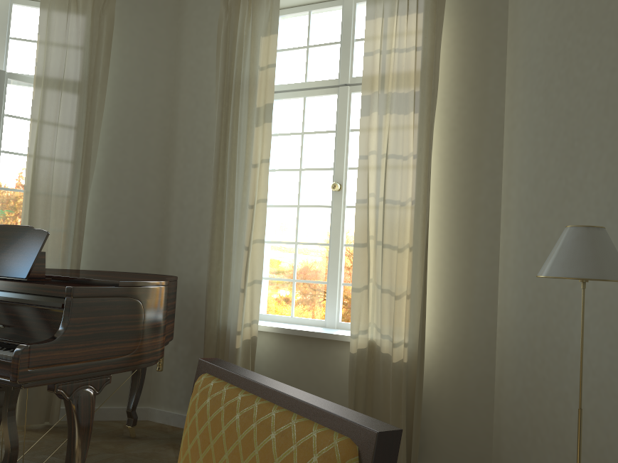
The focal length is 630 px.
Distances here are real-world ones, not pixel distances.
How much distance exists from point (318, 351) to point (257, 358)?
0.51 meters

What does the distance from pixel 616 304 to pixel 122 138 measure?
149 inches

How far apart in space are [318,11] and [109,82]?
178cm

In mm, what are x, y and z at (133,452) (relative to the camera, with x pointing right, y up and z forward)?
(-1172, -1477, 4210)

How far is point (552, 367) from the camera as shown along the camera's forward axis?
3.35 m

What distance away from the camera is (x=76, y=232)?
477 cm

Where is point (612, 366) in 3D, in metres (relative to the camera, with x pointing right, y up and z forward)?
(1.40, -0.63, 2.96)

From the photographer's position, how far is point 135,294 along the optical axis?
3183 mm

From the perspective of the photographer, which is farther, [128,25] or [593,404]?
[128,25]

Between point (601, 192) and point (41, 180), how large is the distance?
12.4ft

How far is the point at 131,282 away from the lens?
316 centimetres

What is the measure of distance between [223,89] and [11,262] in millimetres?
2145

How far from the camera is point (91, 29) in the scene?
4907 millimetres

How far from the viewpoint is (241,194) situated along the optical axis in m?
4.54

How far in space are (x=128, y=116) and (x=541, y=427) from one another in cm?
377

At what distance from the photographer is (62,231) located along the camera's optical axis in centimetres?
482

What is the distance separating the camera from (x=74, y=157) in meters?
4.80

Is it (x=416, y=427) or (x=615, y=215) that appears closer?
(x=615, y=215)

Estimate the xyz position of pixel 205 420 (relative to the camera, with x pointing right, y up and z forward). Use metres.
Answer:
(-0.21, -0.38, 1.28)

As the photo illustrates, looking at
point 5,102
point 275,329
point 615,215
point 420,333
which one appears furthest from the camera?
point 5,102

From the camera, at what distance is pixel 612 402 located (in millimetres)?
2946

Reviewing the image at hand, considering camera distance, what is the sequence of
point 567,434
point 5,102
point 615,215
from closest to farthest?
point 615,215
point 567,434
point 5,102

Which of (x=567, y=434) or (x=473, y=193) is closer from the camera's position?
(x=567, y=434)
